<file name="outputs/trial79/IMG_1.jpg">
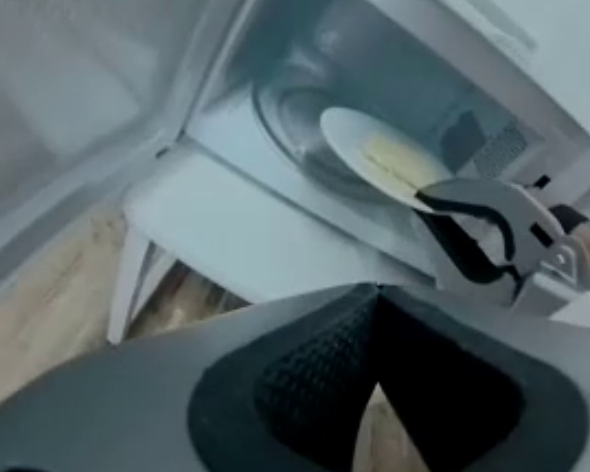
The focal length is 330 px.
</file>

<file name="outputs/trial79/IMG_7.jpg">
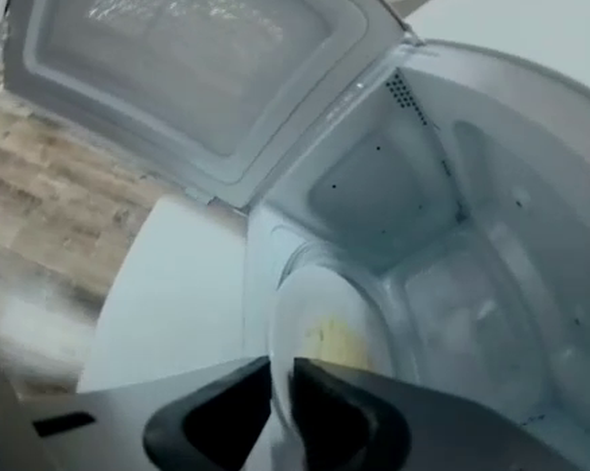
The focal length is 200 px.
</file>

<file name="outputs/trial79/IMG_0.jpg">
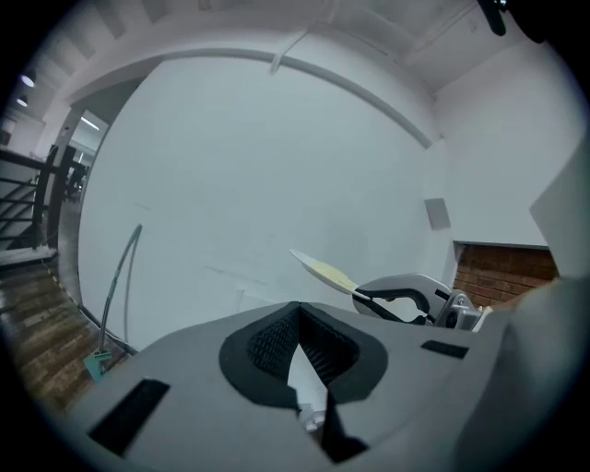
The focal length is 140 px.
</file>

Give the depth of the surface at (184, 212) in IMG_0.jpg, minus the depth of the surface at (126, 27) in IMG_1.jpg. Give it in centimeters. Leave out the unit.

32.6

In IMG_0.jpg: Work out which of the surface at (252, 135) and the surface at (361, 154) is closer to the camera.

surface at (252, 135)

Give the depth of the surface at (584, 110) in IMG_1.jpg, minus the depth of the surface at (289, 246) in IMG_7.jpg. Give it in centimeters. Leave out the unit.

25.2

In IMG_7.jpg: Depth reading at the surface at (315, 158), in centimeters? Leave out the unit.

18.2

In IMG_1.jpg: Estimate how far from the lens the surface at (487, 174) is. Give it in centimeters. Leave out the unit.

29.0

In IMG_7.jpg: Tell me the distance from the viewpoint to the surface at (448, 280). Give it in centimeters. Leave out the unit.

26.4

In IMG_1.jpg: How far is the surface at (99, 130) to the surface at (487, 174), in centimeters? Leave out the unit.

33.1

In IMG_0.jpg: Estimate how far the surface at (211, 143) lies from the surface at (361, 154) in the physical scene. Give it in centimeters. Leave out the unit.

70.7

